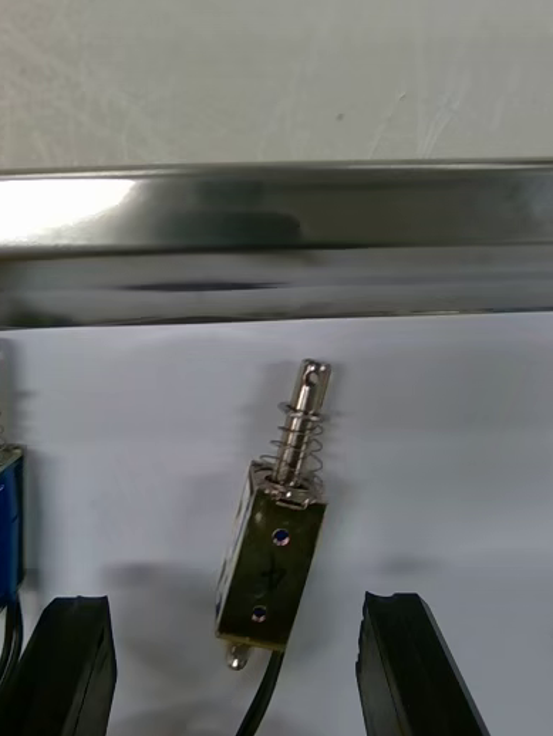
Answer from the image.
Seen from the camera, the spot at pixel x=83, y=536 lies further off than the metal tray near x=256, y=229 by about 3.7 centimetres.
Between the spot at pixel x=491, y=553 and the spot at pixel x=94, y=276, the one that comes first in depth is the spot at pixel x=94, y=276.
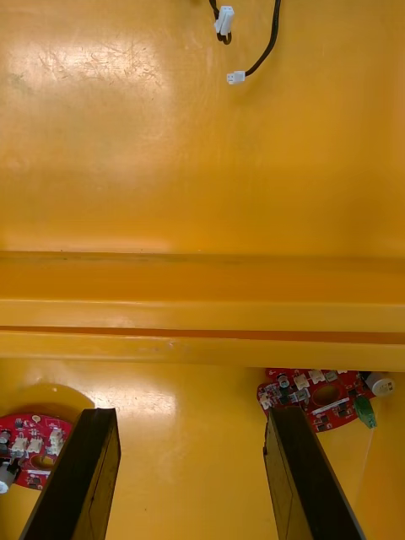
Seen from the camera, the spot at pixel x=199, y=380 lies further off than the spot at pixel x=191, y=222 by about 3.2 centimetres.
Between the spot at pixel x=47, y=311 and the spot at pixel x=178, y=78, the one that comes first in depth is the spot at pixel x=47, y=311.
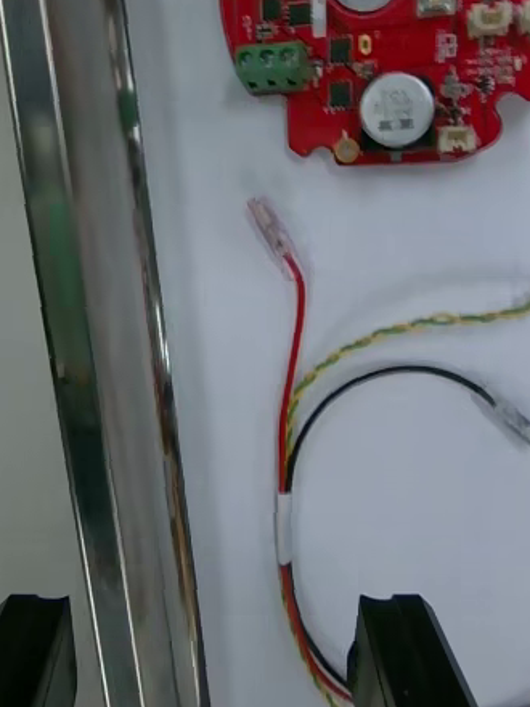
Seen from the camera, the spot at pixel x=301, y=498 lies further off than the metal tray near x=85, y=275 by about 4.2 centimetres.
Between the spot at pixel x=286, y=415 and the spot at pixel x=134, y=7, the one that comes first in depth is the spot at pixel x=134, y=7.
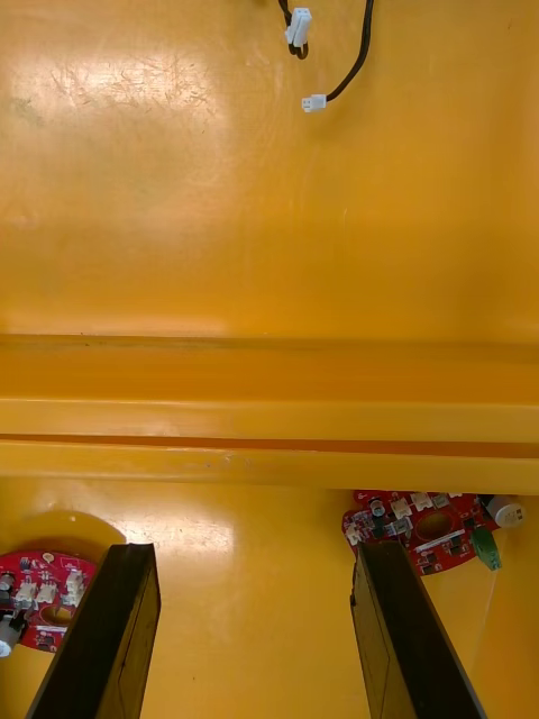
Between the spot at pixel x=190, y=436 and the spot at pixel x=510, y=207, the one that comes first in depth is the spot at pixel x=190, y=436.
